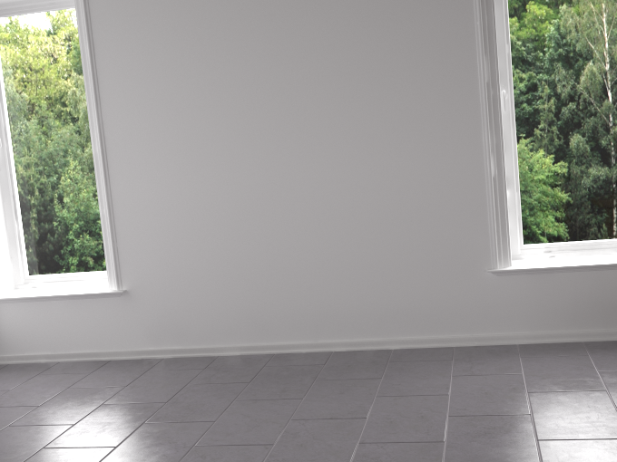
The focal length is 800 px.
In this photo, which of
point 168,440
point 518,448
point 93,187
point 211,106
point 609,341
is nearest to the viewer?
point 518,448

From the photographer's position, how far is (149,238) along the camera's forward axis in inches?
167

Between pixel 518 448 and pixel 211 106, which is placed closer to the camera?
pixel 518 448

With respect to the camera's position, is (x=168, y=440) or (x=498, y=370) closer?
(x=168, y=440)

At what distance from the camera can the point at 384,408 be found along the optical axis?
10.4ft

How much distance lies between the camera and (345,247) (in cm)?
403

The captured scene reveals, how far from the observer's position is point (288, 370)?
381 centimetres

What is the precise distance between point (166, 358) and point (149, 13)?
1.79m

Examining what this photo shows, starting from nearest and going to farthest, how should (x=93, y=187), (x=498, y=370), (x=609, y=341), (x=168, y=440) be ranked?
1. (x=168, y=440)
2. (x=498, y=370)
3. (x=609, y=341)
4. (x=93, y=187)

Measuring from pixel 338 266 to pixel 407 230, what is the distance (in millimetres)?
394

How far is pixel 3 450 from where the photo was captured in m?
3.09

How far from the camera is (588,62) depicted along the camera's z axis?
3.95m

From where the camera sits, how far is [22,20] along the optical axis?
14.8 ft

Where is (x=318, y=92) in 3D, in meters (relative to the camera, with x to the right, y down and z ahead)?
(0.05, -0.68, 3.96)

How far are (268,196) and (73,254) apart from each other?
1311mm

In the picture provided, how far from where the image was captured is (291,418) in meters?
3.16

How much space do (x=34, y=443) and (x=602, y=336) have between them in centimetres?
258

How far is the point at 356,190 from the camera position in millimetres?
3986

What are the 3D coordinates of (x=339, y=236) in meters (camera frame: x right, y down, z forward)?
(0.16, 0.03, 4.03)

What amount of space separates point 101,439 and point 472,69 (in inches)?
91.8

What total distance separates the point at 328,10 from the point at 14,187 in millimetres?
2100

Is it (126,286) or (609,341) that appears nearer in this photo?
(609,341)

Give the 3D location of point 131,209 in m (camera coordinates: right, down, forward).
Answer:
(-0.93, -0.11, 4.24)
